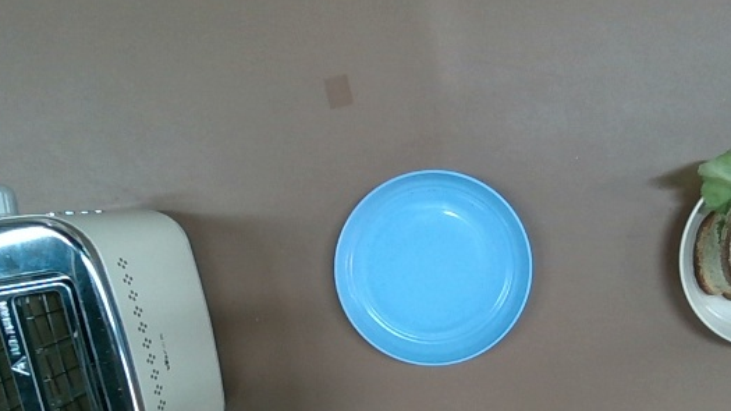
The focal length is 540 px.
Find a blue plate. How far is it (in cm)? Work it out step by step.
Position in the image: (435, 257)
Edge pixels: (334, 267), (531, 267)
Span in pixels = 531 - 334 = 197 px
Actual span ≈ 19.8 cm
Distance from the camera = focal length × actual span / span in pixels = 540 × 19.8 / 197 = 54.3 cm
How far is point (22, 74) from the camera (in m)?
0.54
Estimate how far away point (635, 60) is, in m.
0.53
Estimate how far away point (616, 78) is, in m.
0.53
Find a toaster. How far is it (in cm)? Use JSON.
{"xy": [91, 388], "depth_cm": 40.1}
